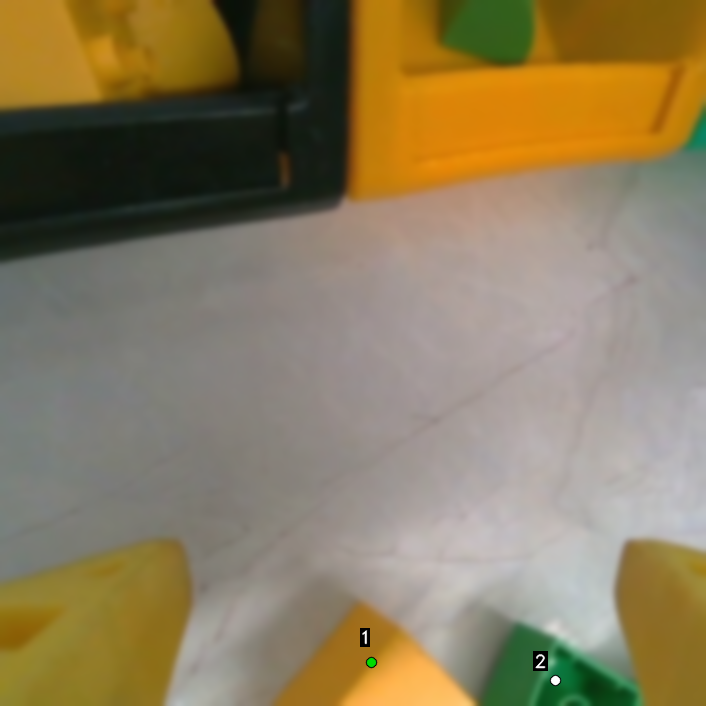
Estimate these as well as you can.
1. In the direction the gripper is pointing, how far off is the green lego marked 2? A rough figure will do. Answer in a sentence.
The green lego marked 2 is 3 cm ahead.
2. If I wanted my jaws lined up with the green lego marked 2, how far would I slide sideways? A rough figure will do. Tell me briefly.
Probably 4 cm to the right.
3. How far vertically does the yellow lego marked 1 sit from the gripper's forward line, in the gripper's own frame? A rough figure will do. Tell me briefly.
4 cm down in the wrist view.
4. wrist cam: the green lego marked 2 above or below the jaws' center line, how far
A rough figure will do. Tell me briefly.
7 cm down relative to the gripper axis.
